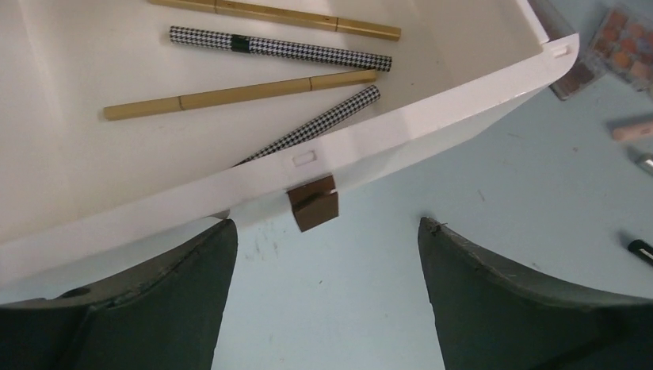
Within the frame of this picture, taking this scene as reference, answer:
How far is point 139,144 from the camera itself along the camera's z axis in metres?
0.186

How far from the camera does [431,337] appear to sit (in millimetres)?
256

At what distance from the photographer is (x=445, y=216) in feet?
0.914

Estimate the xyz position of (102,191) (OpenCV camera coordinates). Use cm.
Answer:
(-11.7, 0.4, 17.8)

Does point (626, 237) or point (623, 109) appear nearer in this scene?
point (626, 237)

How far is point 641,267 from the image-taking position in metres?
0.282

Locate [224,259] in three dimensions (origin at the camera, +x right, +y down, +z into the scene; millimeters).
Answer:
(-39, 28, 131)

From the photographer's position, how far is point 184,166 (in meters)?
0.186

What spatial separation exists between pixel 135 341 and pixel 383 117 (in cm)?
10.6

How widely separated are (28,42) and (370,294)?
26.6 cm

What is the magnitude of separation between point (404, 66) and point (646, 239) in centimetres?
26.9

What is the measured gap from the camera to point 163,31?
0.201m

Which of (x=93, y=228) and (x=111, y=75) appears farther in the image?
(x=111, y=75)

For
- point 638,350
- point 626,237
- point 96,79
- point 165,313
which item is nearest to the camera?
point 638,350

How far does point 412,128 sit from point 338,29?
0.109m

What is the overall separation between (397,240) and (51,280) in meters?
0.215

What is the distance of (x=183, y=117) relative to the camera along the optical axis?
0.630 feet

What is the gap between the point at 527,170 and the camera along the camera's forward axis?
0.966 feet

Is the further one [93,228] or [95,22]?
[95,22]

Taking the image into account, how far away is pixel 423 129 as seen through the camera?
0.441ft

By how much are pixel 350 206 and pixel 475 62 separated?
0.138 meters

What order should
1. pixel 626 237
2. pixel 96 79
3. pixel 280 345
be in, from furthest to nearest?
pixel 626 237, pixel 280 345, pixel 96 79

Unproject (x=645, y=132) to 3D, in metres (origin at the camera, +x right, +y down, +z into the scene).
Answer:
(0.288, -0.048, 0.301)
